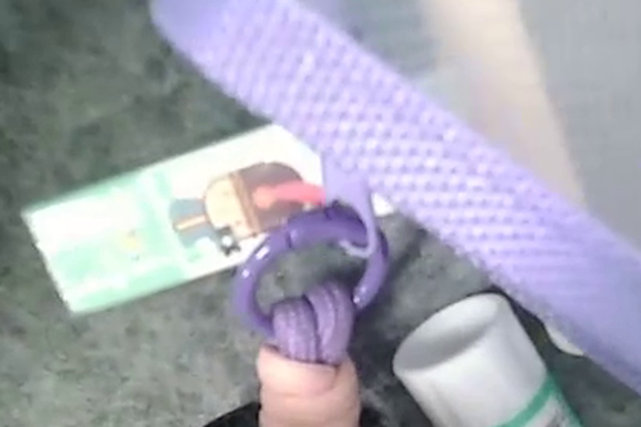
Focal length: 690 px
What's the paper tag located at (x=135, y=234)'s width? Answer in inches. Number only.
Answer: 0.6
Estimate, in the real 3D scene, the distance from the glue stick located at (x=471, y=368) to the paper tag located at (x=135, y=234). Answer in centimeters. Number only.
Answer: 5.0
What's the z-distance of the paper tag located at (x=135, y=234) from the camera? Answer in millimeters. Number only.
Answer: 93
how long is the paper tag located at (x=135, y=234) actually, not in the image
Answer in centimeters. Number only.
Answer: 4.0
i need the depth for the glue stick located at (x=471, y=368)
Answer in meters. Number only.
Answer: 0.097
